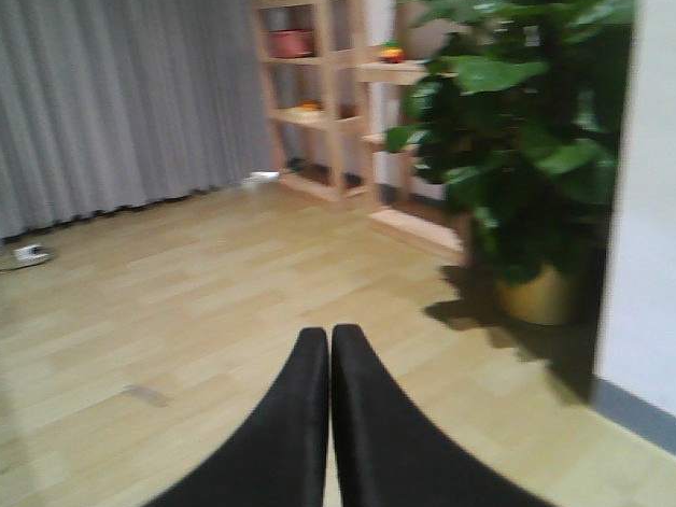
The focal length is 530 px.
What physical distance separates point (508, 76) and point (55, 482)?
1.468m

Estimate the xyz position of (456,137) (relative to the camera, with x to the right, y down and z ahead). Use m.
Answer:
(0.367, -0.359, 1.648)

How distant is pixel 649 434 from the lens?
4.405ft

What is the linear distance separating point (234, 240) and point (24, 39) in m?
1.399

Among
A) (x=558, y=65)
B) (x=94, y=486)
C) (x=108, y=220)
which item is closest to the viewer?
(x=94, y=486)

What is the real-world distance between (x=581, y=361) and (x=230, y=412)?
1038 millimetres

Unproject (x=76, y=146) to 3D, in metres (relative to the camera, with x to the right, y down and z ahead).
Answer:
(-1.389, -0.568, 2.818)

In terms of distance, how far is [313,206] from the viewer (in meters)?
2.996

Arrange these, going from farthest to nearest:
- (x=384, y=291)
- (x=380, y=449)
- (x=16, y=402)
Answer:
1. (x=384, y=291)
2. (x=16, y=402)
3. (x=380, y=449)

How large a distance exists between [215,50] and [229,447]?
10.960 feet

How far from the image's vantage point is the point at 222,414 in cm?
150.5

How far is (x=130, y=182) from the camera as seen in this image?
300.2cm

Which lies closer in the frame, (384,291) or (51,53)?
(384,291)

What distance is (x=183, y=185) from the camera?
126.31 inches

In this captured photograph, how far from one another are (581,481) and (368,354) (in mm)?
1364

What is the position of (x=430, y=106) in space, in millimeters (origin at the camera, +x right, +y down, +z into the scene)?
(284, -455, 1642)

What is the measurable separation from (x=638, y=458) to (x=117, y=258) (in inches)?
84.88

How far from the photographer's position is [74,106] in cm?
276.0

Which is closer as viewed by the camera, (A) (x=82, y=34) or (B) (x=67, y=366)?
(B) (x=67, y=366)

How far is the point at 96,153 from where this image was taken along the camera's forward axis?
287.0cm

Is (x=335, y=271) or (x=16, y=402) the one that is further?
(x=335, y=271)

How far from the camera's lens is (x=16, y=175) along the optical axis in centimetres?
269.6

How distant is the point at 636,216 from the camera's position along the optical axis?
118.8 centimetres
